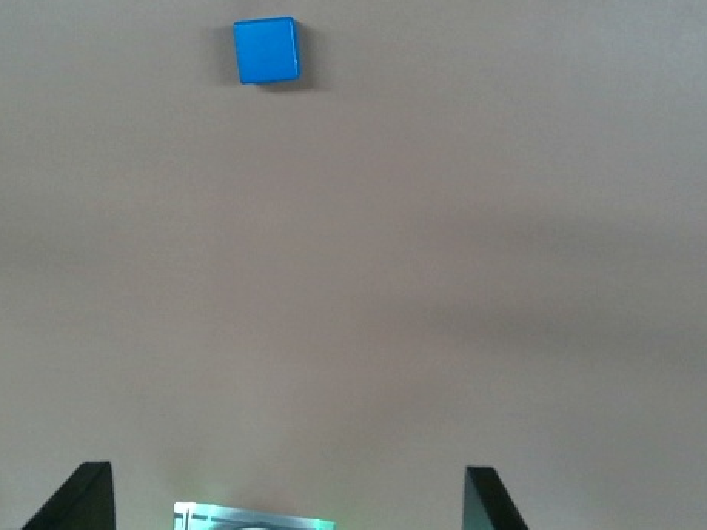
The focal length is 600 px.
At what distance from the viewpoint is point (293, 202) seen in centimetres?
58.5

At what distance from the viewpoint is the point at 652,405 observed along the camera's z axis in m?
0.681

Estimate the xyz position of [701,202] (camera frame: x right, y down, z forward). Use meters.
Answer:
(0.347, -0.062, 0.600)

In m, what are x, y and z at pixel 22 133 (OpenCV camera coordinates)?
(-0.313, -0.125, 0.550)

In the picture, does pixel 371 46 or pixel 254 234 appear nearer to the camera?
pixel 371 46

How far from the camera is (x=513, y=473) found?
0.707 meters

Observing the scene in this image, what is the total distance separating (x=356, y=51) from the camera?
1.767 feet

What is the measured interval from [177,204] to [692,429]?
2.051 feet

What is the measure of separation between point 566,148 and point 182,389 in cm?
47.1

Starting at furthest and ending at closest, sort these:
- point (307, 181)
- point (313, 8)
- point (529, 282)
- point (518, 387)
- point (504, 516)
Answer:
point (518, 387)
point (529, 282)
point (307, 181)
point (313, 8)
point (504, 516)

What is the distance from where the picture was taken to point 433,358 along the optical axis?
65.0cm

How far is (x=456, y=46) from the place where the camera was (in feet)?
1.774

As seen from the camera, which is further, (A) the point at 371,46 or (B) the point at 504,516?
(A) the point at 371,46

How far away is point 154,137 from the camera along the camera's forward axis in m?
0.557

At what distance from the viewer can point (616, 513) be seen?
0.733 meters

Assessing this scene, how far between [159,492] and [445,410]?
35.2 centimetres

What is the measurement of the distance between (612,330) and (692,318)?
0.282ft

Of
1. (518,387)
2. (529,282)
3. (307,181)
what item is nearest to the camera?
(307,181)

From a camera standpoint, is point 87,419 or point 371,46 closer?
point 371,46

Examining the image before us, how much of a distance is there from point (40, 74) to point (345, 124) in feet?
0.930

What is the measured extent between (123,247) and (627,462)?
24.34 inches

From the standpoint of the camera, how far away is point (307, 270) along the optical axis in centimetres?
61.0

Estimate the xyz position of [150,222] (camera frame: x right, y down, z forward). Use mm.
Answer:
(-202, -42, 586)
